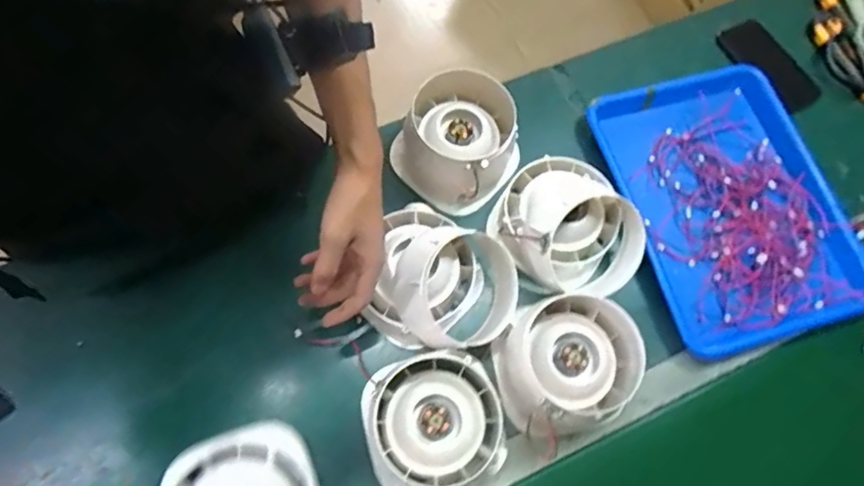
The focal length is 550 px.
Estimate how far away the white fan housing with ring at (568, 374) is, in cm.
55.5
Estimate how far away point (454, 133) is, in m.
0.579
